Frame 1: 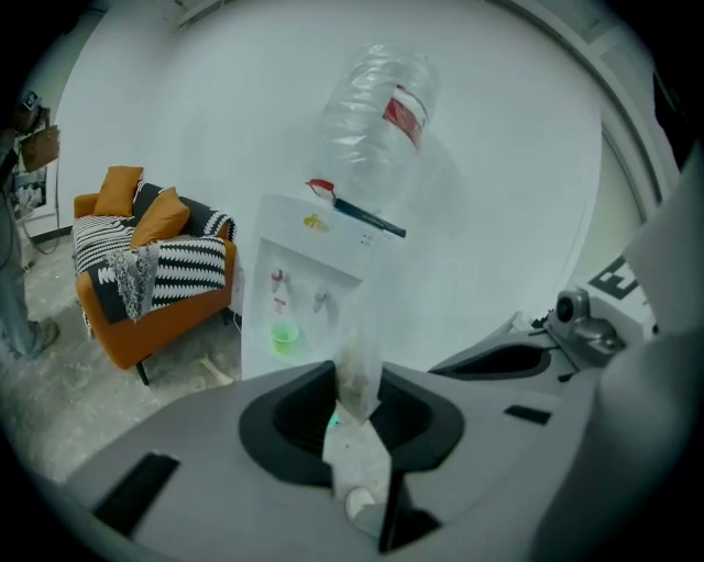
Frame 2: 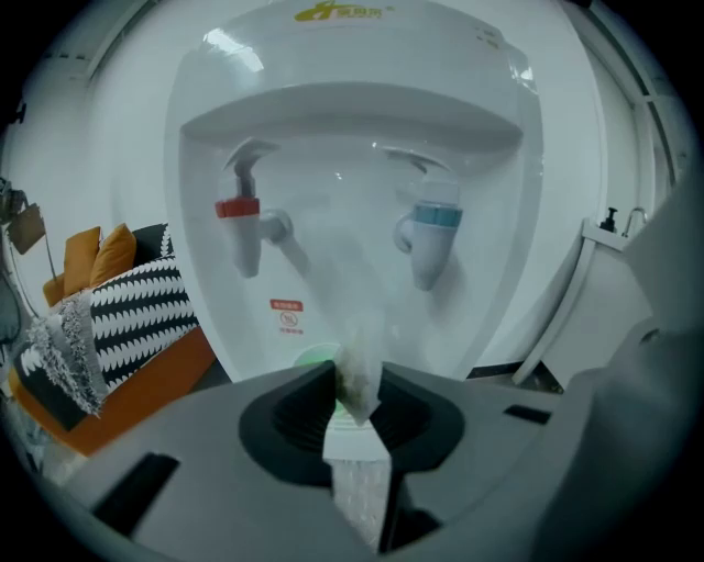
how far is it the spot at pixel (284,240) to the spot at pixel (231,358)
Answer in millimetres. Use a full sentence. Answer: The Euclidean distance from the spot at pixel (284,240) to the spot at pixel (231,358) measures 152 millimetres.
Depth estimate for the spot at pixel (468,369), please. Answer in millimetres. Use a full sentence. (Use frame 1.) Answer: Along the camera's viewing axis, the spot at pixel (468,369) is 104 millimetres out.
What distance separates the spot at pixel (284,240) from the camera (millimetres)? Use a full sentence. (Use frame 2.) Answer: The camera sees the spot at pixel (284,240) at a depth of 125 millimetres.
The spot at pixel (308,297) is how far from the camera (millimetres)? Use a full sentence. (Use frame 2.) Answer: In camera coordinates, the spot at pixel (308,297) has a depth of 146 millimetres.
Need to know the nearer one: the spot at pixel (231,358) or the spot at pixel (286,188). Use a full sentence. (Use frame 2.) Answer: Of the spot at pixel (231,358) and the spot at pixel (286,188), the one in front from the camera's view is the spot at pixel (286,188).
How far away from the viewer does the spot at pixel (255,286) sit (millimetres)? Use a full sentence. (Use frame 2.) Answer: From where the picture was taken, the spot at pixel (255,286) is about 142 millimetres away.
